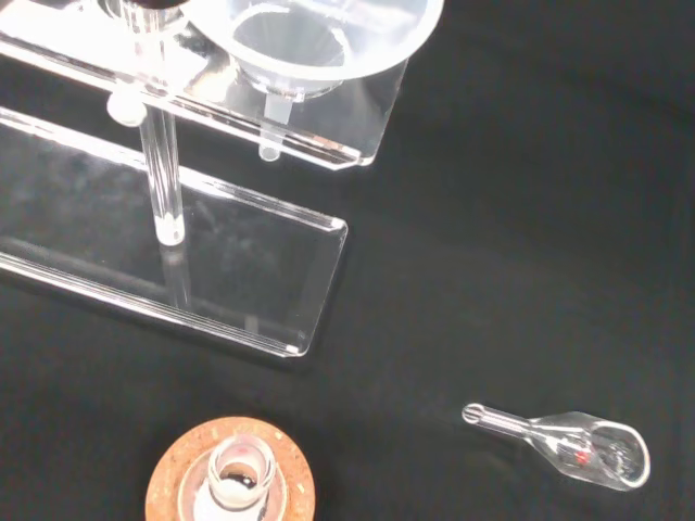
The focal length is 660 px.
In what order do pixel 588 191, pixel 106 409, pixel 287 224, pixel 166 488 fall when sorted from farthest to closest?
pixel 588 191 → pixel 287 224 → pixel 106 409 → pixel 166 488

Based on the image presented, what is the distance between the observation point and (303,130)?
0.773 feet

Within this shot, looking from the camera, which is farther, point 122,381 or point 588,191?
point 588,191

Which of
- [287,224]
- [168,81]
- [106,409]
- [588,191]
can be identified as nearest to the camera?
[168,81]

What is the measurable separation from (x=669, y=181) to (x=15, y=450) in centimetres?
45.6

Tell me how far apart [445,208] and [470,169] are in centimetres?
4.0

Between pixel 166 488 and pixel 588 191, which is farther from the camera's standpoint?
pixel 588 191

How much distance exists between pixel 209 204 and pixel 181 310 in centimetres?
7.3

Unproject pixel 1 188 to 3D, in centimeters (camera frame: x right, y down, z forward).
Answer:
(-20.6, -4.3, 39.5)

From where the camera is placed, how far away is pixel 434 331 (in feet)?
1.322

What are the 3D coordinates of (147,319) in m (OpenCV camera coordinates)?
(-0.115, 0.033, 0.375)

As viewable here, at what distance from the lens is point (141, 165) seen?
0.419 metres

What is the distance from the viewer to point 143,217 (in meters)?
0.403

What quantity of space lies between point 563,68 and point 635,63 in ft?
0.218

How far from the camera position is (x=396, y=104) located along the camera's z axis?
1.569 feet

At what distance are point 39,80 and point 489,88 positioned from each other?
0.313m

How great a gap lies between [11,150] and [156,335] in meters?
0.151

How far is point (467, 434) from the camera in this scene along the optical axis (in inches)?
14.86

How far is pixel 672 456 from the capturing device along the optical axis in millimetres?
393

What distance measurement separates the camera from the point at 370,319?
1.309 feet

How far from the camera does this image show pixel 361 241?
1.385 ft

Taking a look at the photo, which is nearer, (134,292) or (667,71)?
(134,292)

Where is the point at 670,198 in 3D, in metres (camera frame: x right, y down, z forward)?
(0.230, -0.046, 0.482)
